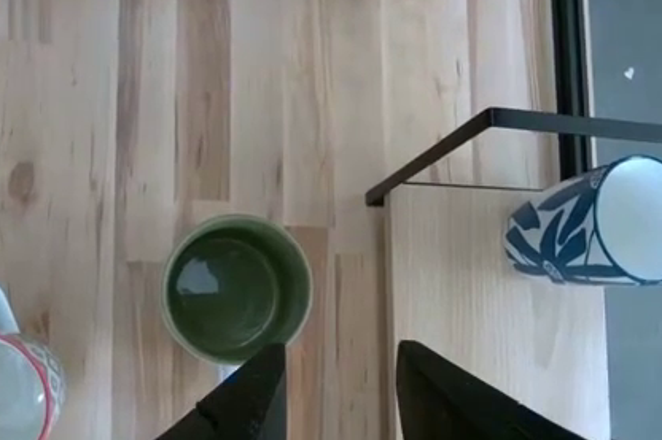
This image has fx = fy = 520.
If the olive green mug at pixel [236, 288] and the patterned mug at pixel [603, 232] were swept rightward together in the camera's view, which of the patterned mug at pixel [603, 232] or the olive green mug at pixel [236, 288] would be at the back, liable to be bumped from behind?
=> the olive green mug
Suppose a coordinate system puts the olive green mug at pixel [236, 288] at a lower x than the patterned mug at pixel [603, 232]. Toward which image side, left or right, does x increase?
=> right
